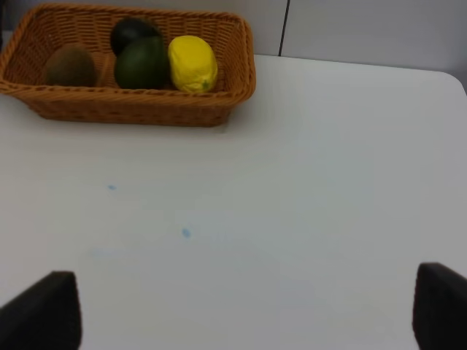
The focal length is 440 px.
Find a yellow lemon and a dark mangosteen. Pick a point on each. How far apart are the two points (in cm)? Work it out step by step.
Yellow lemon: pixel (193, 65), depth ≈ 53.8 cm
Dark mangosteen: pixel (132, 30), depth ≈ 56.6 cm
Gap in the image plane ≈ 9.5 cm
Depth gap = 56.6 - 53.8 = 2.8 cm
Straight-line distance = sqrt(gap in the image plane^2 + depth gap^2) = sqrt(9.5^2 + 2.8^2) = 9.9 cm
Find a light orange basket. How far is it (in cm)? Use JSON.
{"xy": [132, 107], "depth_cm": 51.6}
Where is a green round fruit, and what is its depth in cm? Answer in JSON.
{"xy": [143, 63], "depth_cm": 52.4}
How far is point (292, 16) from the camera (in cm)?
64.6
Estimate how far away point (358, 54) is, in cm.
68.4
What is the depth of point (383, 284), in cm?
42.7
